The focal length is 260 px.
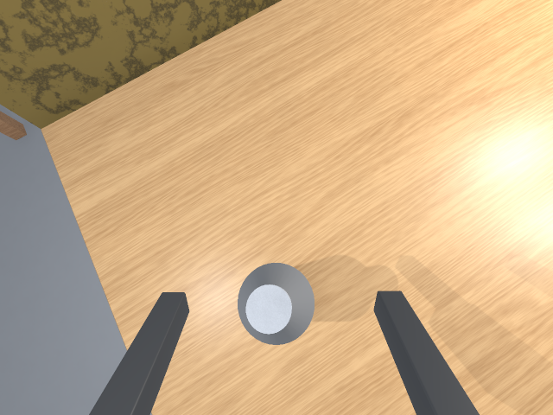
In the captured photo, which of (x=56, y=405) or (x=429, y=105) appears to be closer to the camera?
(x=429, y=105)

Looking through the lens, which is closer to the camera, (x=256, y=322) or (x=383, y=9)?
(x=256, y=322)

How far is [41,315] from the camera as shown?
1098mm

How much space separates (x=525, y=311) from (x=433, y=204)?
0.582ft

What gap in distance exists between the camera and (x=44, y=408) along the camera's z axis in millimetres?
997

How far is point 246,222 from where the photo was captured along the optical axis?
404mm

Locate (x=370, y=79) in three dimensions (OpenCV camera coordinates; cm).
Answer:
(16.8, -23.0, 46.4)

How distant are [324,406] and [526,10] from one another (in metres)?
0.756

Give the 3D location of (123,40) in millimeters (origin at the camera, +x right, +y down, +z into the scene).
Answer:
(-270, -296, 458)

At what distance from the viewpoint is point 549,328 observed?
33.6cm

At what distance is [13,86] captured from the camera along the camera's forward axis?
426 mm

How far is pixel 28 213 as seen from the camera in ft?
4.058

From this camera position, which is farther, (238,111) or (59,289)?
(59,289)

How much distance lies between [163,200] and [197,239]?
3.55 inches

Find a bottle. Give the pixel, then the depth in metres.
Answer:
(276,303), 0.169 metres

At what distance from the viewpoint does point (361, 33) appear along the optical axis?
1.622 ft

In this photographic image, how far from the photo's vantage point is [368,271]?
14.63 inches

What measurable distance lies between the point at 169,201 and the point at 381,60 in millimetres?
451
